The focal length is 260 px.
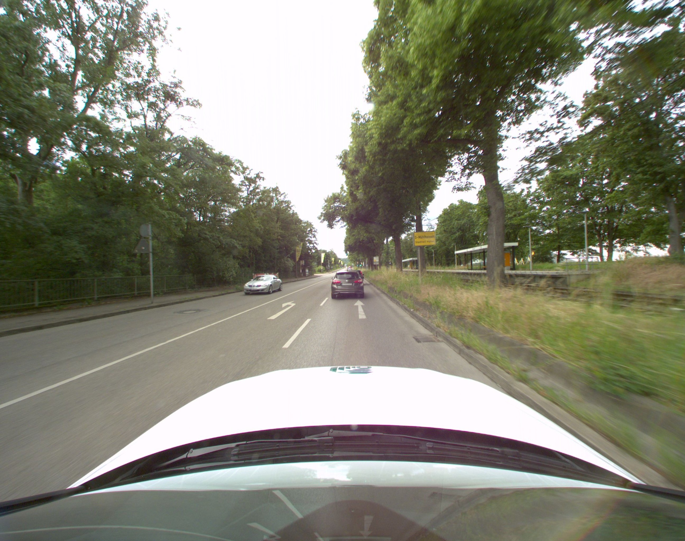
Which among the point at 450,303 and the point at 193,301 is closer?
the point at 450,303

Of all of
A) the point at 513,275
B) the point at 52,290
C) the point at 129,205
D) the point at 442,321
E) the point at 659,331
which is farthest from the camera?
the point at 513,275

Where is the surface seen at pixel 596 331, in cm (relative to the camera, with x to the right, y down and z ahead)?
(263, 65, 270)

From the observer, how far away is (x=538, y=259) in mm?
28817

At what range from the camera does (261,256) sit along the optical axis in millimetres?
33090

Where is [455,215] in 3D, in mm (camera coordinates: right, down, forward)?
(19148, -9425, 45469)

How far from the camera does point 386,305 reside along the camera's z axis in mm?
10729

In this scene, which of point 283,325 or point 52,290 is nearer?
point 283,325

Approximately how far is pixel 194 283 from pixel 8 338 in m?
13.1

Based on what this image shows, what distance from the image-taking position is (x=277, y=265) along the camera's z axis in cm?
4557

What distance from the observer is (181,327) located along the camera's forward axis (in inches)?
286

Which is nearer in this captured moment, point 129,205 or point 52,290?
point 52,290

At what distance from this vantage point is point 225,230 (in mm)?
20336

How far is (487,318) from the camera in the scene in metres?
4.79

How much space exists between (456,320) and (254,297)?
12.7 metres

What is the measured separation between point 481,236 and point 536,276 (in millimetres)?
23714

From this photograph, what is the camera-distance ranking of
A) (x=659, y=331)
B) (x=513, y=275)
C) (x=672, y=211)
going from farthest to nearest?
(x=513, y=275)
(x=672, y=211)
(x=659, y=331)

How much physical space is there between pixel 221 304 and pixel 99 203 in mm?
7766

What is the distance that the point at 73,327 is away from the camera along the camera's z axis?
751cm

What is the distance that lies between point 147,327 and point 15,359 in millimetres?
2596

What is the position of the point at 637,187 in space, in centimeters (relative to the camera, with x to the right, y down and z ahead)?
(1645, -457, 1455)

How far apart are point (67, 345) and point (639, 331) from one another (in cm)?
944

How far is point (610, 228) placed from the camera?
77.7ft
